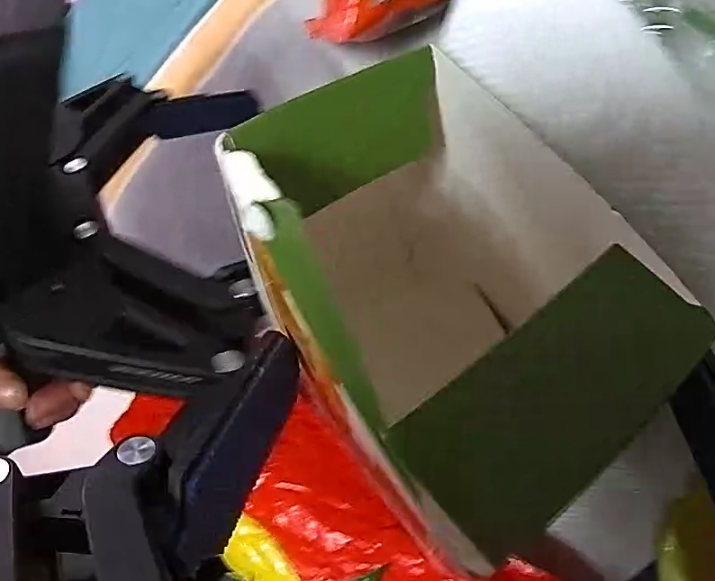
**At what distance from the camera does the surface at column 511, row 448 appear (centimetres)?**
about 8.1 centimetres

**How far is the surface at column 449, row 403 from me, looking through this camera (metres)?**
about 0.084 metres

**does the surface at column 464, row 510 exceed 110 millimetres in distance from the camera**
no

